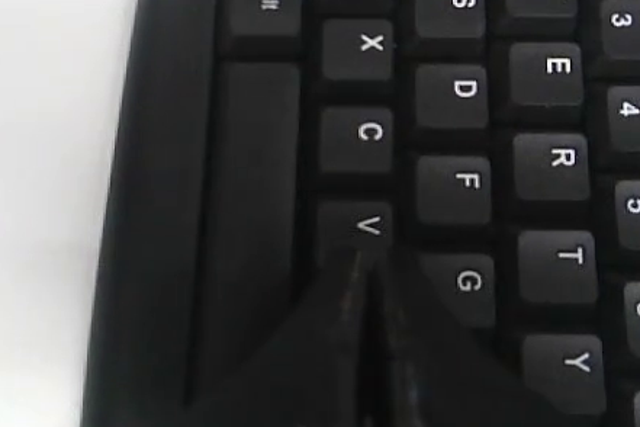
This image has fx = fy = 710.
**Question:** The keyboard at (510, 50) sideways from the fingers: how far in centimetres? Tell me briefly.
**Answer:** Roughly 2.9 cm to the right.

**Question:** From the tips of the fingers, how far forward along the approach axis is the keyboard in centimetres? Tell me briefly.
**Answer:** 4.3 cm along the approach axis.

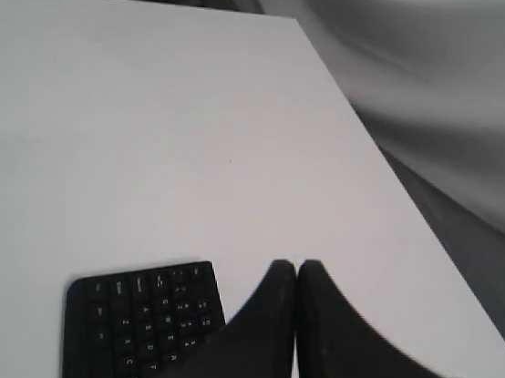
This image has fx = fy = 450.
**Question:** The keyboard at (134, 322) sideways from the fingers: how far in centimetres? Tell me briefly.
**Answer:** Roughly 14.9 cm to the left.

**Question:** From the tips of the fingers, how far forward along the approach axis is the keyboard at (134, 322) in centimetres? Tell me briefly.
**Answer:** 26.4 cm along the approach axis.

